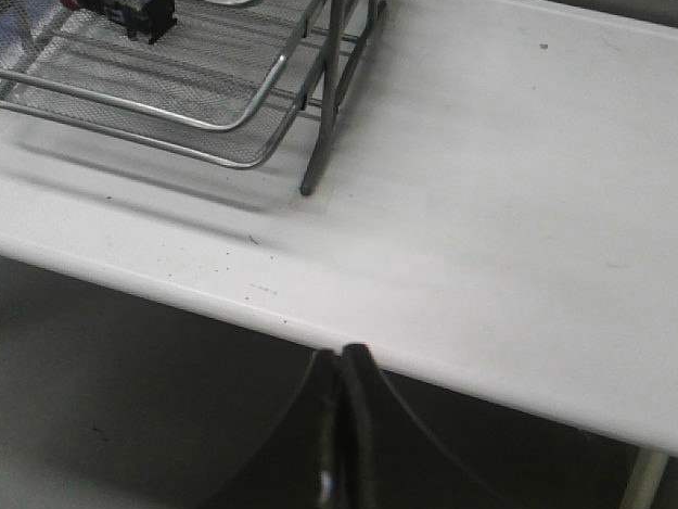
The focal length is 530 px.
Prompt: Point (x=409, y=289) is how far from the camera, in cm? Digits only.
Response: 38.8

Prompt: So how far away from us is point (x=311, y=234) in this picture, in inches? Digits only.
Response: 16.1

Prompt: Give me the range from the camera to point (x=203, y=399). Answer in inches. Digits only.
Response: 42.5

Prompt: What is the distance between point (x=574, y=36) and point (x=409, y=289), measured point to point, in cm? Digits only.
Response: 37.5

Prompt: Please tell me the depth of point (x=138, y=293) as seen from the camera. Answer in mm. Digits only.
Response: 379

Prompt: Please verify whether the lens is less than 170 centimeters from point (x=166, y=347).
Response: Yep.

